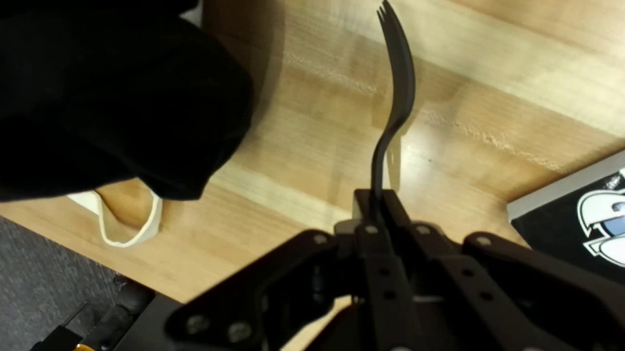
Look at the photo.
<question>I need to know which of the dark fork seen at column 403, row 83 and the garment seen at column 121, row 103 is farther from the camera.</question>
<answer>The dark fork</answer>
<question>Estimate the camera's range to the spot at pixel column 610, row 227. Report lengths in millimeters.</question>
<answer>About 172 mm</answer>
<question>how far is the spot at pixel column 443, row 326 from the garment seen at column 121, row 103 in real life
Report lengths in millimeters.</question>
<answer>About 127 mm</answer>
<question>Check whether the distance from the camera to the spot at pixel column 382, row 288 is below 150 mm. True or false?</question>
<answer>True</answer>
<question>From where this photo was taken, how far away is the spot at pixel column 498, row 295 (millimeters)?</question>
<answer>About 87 mm</answer>
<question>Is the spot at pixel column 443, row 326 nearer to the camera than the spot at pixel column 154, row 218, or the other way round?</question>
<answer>The spot at pixel column 443, row 326</answer>
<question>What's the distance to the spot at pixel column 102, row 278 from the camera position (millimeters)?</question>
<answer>About 2660 mm</answer>
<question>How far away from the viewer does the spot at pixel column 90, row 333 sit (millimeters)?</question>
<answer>About 2160 mm</answer>
